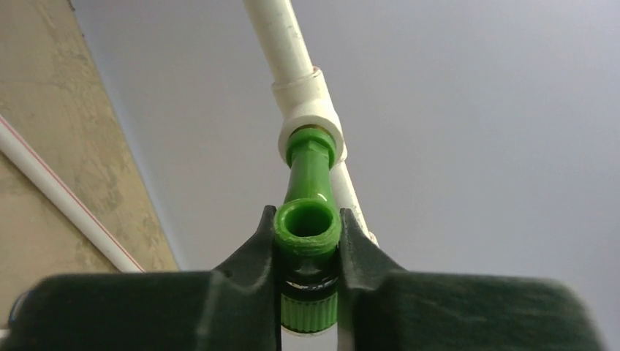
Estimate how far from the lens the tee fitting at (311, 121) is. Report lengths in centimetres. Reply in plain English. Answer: Looks like 17.6 centimetres.
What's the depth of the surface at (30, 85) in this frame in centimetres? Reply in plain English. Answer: The depth is 46.2 centimetres.
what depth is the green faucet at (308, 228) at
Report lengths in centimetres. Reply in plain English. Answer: It's roughly 11.2 centimetres from the lens.
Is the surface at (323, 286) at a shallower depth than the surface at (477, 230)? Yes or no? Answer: Yes.
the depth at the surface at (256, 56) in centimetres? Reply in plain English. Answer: The depth is 63.0 centimetres.
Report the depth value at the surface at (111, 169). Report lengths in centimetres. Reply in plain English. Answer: 56.7 centimetres.
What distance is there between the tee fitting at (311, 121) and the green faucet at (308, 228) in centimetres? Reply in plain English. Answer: My estimate is 8.1 centimetres.
